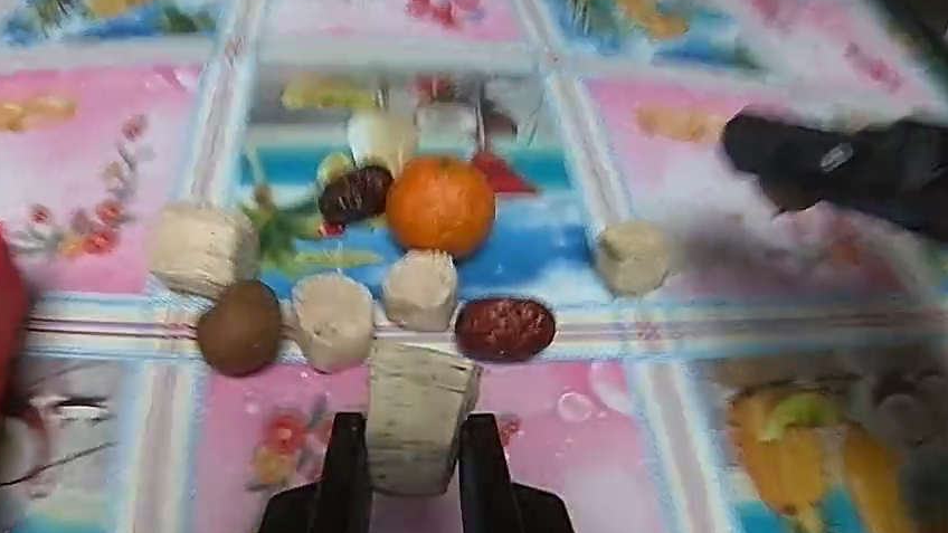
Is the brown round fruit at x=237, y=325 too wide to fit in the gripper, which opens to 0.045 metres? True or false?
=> False
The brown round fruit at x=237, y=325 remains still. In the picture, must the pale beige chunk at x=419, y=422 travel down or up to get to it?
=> up
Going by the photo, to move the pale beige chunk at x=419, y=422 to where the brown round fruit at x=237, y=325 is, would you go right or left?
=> left
